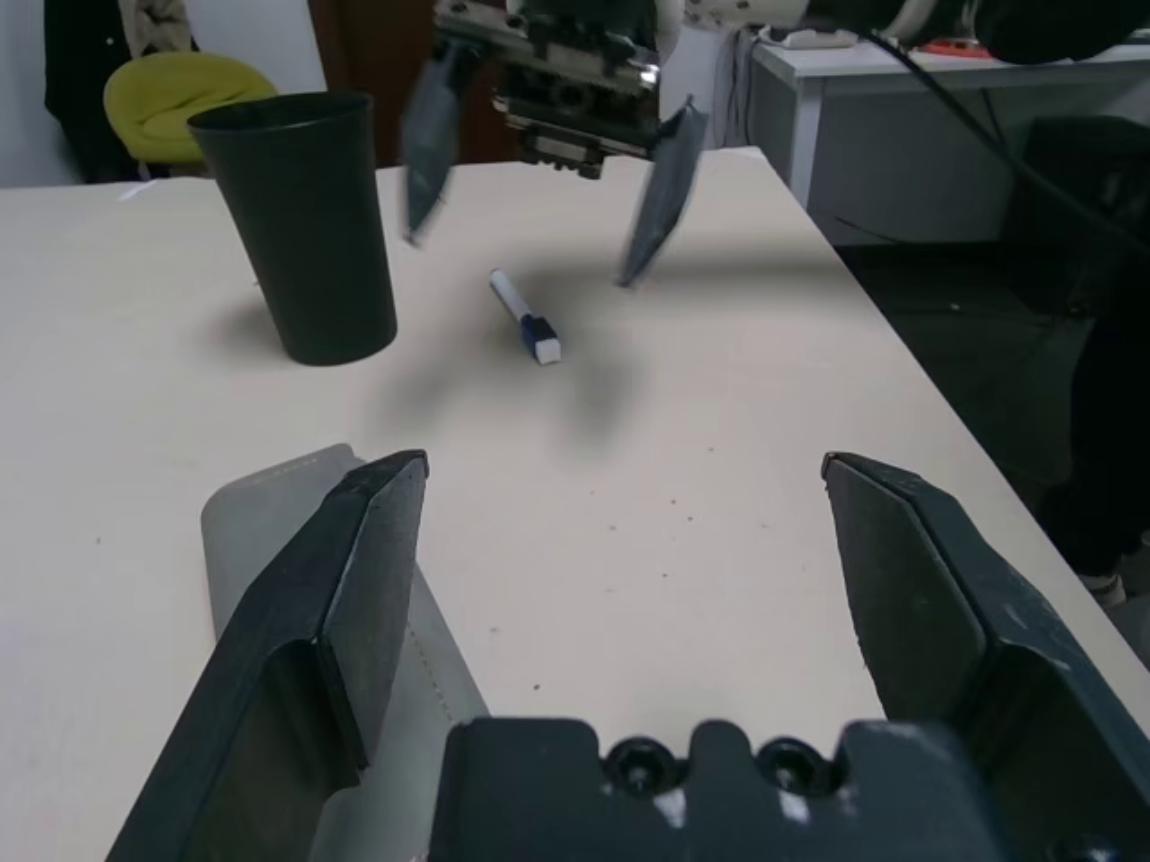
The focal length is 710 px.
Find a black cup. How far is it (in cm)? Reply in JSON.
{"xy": [290, 160], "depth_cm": 32.4}
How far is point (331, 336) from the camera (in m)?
0.358
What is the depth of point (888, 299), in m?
1.964
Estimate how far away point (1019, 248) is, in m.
1.946
